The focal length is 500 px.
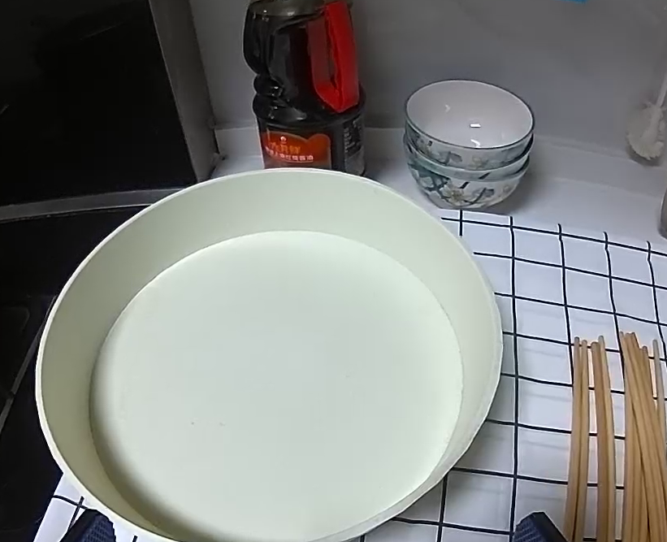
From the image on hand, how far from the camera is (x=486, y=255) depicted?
16.56 inches

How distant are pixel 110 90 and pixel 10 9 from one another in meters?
0.140

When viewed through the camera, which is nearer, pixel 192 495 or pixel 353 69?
pixel 192 495

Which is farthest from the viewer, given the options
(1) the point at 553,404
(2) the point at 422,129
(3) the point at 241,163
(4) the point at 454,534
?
(3) the point at 241,163

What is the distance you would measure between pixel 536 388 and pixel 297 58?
0.313 metres

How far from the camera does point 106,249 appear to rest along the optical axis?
345 mm

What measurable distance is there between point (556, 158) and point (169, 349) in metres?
0.440

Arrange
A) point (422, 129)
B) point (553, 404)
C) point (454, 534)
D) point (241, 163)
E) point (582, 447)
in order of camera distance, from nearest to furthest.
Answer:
point (454, 534) → point (582, 447) → point (553, 404) → point (422, 129) → point (241, 163)

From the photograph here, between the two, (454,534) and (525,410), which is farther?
(525,410)

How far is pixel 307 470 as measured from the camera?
27.7 centimetres

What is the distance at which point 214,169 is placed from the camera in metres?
0.541

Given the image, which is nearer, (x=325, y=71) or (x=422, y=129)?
(x=325, y=71)

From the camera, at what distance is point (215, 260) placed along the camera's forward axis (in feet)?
1.318

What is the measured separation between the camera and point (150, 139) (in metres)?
0.466

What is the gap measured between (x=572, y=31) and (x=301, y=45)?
0.262 metres

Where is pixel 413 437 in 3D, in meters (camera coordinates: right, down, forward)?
(0.050, 0.101, 0.291)

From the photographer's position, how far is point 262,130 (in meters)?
0.434

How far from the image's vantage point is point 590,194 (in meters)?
0.502

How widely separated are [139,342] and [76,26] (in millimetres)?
295

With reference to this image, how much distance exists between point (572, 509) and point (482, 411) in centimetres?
11.6

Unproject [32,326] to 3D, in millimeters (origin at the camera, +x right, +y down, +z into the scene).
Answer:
(-276, 39, 398)

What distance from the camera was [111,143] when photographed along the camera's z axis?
468 mm

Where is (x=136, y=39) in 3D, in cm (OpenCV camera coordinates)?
(-16.7, -21.3, 38.6)
